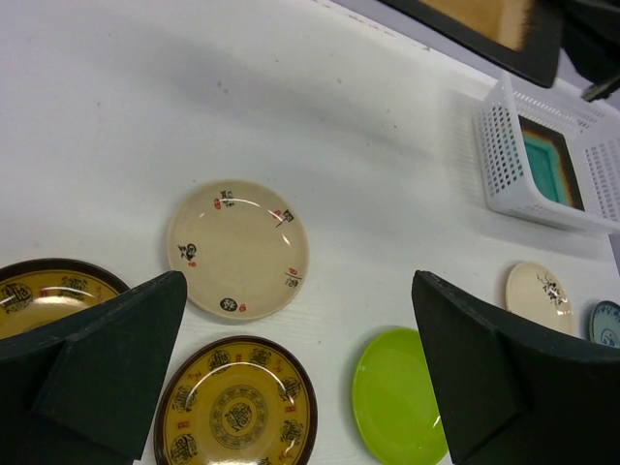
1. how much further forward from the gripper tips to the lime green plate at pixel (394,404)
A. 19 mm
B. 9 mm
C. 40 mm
C
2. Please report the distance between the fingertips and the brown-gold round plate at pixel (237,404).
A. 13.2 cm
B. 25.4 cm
B
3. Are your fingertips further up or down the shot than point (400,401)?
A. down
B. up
B
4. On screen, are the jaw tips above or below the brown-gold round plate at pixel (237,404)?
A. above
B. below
A
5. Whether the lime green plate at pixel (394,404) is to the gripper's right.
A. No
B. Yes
B
